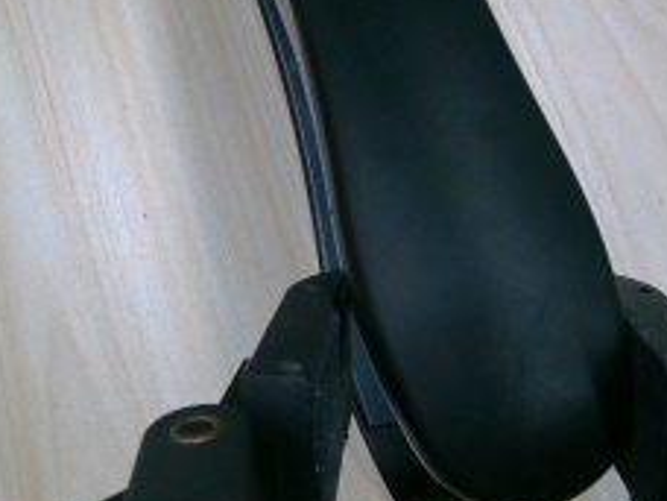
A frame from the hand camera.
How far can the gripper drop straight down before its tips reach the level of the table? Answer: 6.7 centimetres
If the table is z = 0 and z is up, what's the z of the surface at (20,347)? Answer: 0.0 centimetres
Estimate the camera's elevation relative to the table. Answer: 17.8 centimetres
